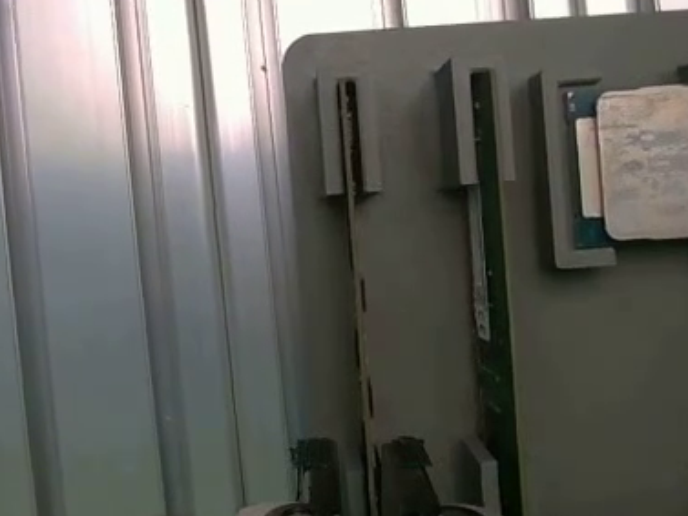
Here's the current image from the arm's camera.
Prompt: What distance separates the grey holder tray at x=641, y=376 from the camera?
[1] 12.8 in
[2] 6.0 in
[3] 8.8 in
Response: 3

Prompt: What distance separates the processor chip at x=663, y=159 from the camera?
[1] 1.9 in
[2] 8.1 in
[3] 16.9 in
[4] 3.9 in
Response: 2

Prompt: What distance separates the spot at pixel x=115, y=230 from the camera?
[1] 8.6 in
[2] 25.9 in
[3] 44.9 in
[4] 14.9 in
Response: 1

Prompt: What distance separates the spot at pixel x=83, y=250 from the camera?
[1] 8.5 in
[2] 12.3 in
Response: 1

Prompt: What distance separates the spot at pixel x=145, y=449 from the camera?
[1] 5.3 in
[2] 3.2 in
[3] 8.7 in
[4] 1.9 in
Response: 3

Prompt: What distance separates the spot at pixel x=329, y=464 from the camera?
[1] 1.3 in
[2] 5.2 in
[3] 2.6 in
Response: 2

